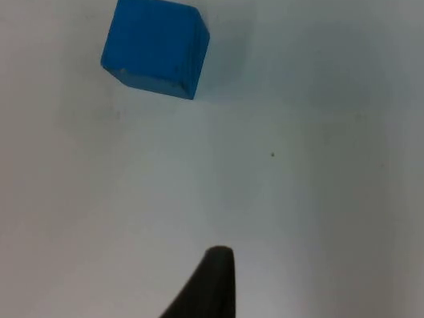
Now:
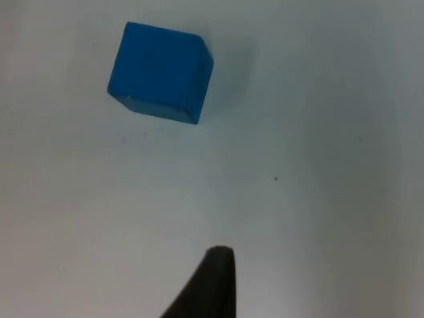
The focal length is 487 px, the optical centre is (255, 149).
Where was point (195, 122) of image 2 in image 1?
[191, 98]
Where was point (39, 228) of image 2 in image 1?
[34, 205]
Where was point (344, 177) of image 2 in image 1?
[343, 153]
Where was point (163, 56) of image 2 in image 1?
[157, 28]
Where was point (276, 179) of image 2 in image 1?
[273, 155]
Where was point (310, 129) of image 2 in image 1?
[309, 104]
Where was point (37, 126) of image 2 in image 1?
[30, 102]
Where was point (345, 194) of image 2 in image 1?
[343, 170]
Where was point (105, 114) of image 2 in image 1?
[99, 89]
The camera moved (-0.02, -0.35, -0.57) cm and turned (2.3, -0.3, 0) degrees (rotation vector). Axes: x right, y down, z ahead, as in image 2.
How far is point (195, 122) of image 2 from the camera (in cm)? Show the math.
Same point in image 1: (191, 98)
Lens distortion: small
Corrected for the turn = (191, 98) rotated by (-2.3, 0.3, 0) degrees = (194, 118)
Shift in y = 118 - 122 = -4 px, too small to triangulate
Estimated depth ~ 34.7 cm
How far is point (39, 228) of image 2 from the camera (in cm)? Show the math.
Same point in image 1: (34, 205)
Lens distortion: small
Corrected for the turn = (34, 205) rotated by (-2.3, 0.3, 0) degrees = (36, 225)
Shift in x = 36 - 39 = -3 px, too small to triangulate
Estimated depth ~ 34.7 cm
